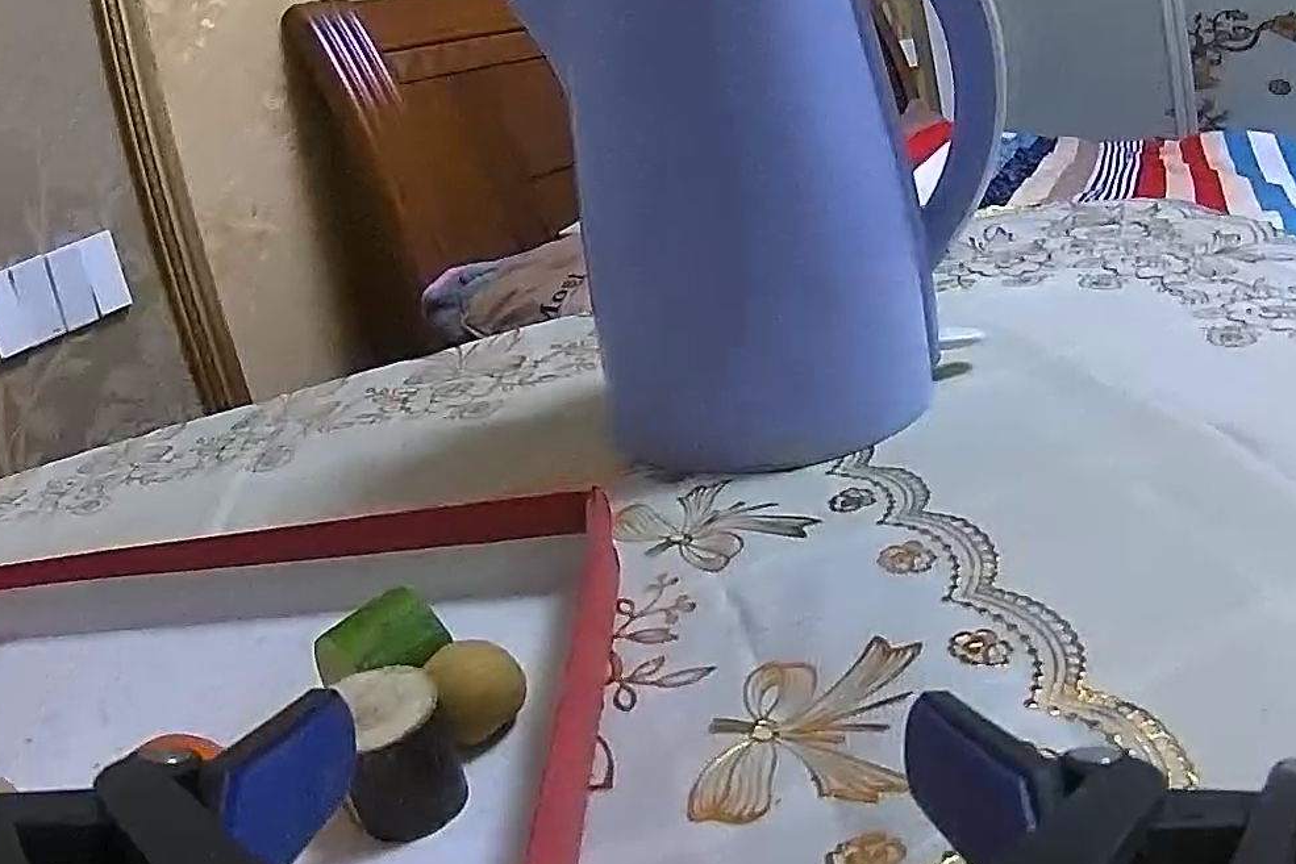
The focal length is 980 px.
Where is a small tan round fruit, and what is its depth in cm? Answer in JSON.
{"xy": [476, 677], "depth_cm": 25.6}
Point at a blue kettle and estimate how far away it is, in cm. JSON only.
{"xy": [762, 245], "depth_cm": 37.1}
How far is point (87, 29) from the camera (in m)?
0.90
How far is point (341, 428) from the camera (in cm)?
54.9
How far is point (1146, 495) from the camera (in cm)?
30.9
